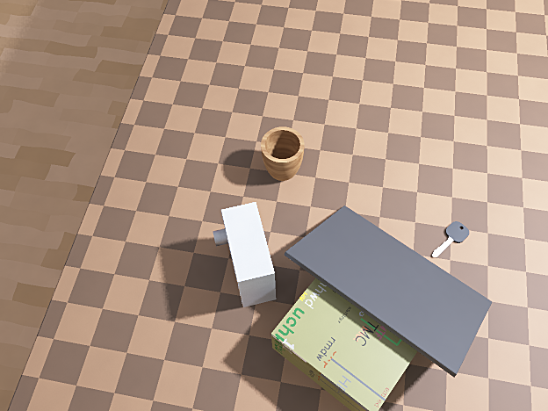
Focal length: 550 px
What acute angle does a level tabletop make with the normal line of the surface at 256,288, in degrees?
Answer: 0
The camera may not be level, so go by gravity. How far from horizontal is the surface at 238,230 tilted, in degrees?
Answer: 0
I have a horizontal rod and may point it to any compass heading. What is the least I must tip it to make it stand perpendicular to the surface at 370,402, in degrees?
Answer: 89
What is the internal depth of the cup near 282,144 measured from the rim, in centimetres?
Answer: 4.5
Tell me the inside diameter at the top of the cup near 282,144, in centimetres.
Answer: 3.8
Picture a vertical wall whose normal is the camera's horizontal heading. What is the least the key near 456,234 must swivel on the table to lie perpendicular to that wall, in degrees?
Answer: 49
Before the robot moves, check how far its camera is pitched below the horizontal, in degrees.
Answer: 62
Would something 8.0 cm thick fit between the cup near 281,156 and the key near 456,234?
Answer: yes
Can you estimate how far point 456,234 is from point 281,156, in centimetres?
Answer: 21.1
